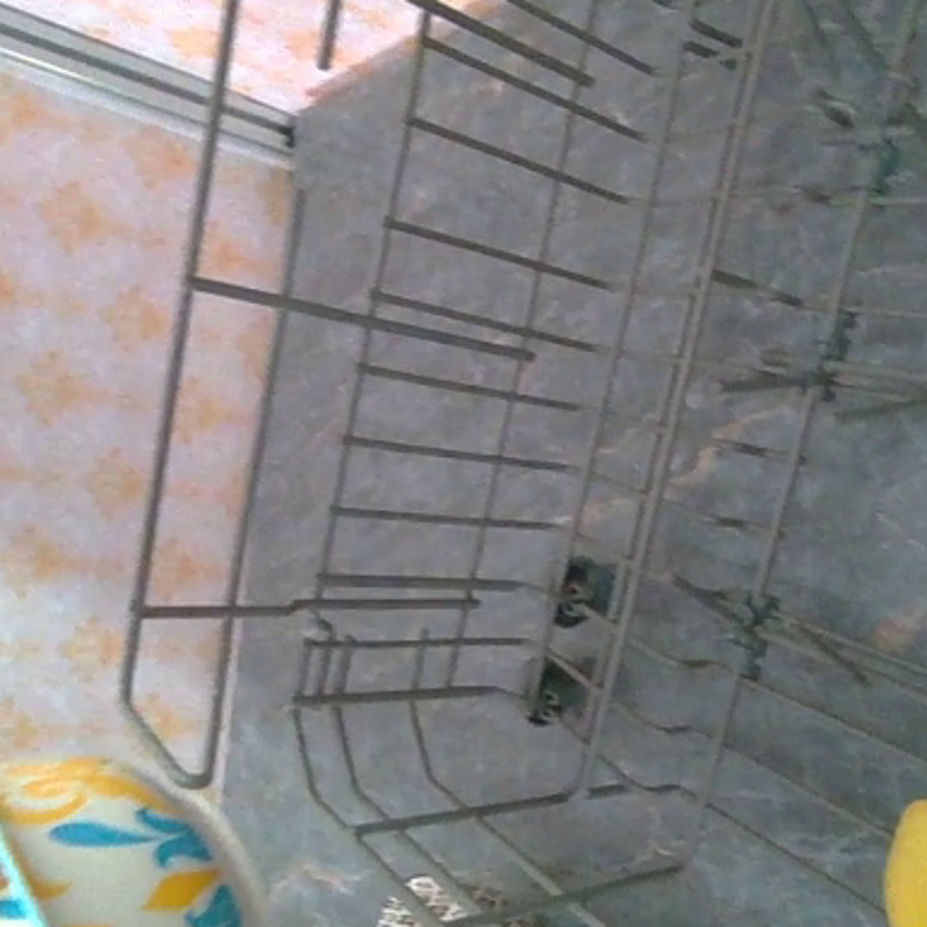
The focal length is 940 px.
Query: Relative to the TCP, is the dish rack located at (x=737, y=526) off to the right? Return JSON.
Result: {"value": true}
Query: Along the approach axis only, how far from the fingertips to the dish rack located at (x=737, y=526)? (Unit: mm) Return JSON.
Result: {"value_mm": 295}
